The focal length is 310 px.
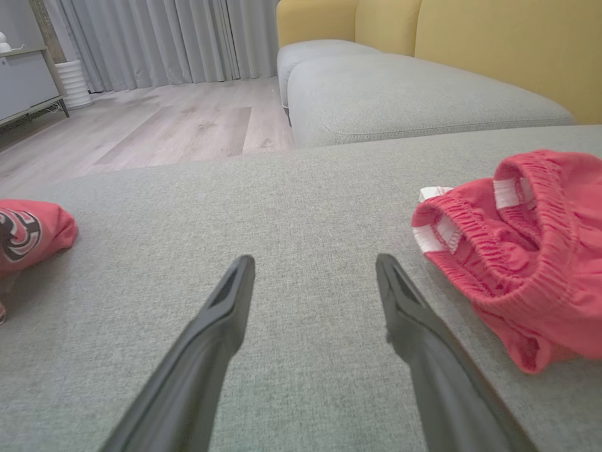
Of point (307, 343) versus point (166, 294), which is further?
point (166, 294)

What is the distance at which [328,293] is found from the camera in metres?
0.180

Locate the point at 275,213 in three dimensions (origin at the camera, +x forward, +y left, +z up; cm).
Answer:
(25.5, 2.1, 1.0)

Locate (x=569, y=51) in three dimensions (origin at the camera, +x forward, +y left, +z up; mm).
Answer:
(655, -605, 397)

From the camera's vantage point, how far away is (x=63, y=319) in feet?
0.603

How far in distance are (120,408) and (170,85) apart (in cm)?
385.7

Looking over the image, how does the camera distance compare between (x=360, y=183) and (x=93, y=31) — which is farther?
(x=93, y=31)

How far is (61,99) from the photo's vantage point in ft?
7.907

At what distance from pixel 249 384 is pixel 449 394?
0.108 metres

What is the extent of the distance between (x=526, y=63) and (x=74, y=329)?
1070 mm

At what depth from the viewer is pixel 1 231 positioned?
16.3 centimetres

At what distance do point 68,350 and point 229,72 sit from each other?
368.9 cm

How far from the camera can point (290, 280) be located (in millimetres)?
191

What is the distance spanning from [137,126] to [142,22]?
178.3cm

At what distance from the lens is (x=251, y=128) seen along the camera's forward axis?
1804 mm

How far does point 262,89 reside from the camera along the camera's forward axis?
9.080 ft

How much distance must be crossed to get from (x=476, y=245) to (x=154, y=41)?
389.6 centimetres

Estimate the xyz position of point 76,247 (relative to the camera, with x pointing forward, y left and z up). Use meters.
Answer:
(0.248, 0.180, -0.017)

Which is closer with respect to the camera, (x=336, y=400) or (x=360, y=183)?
(x=336, y=400)

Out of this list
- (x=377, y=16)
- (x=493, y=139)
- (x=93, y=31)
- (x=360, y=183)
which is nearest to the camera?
(x=360, y=183)

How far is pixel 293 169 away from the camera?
0.335m

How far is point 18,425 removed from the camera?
0.136 m

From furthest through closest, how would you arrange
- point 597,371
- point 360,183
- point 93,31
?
point 93,31 → point 360,183 → point 597,371
